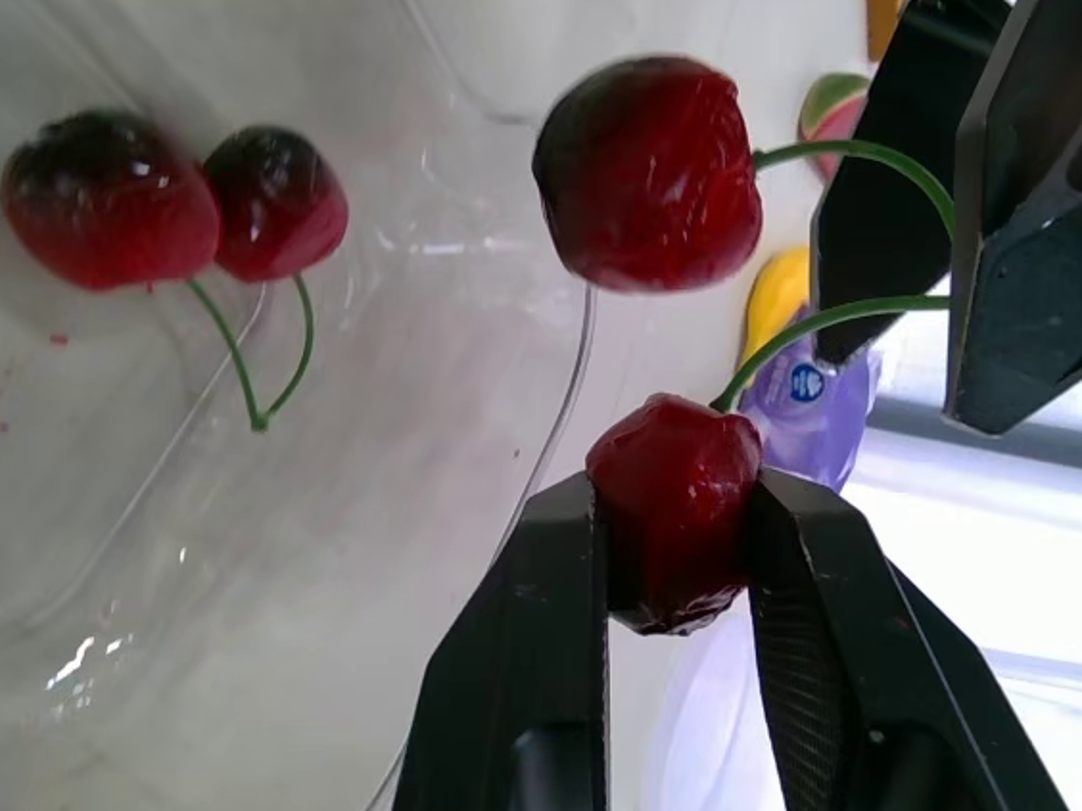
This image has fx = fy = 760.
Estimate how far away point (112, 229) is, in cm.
12.8
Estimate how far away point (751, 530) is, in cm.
9.2
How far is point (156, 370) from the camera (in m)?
0.155
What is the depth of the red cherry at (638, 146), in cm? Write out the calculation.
Physical size: about 3.0 cm
Endpoints: (622, 62), (667, 289)
Size in pixels = sqrt((667 - 622)^2 + (289 - 62)^2) = 231 px
Depth = focal length * physical size / size in pixels = 760 * 3.0 / 231 = 9.9 cm
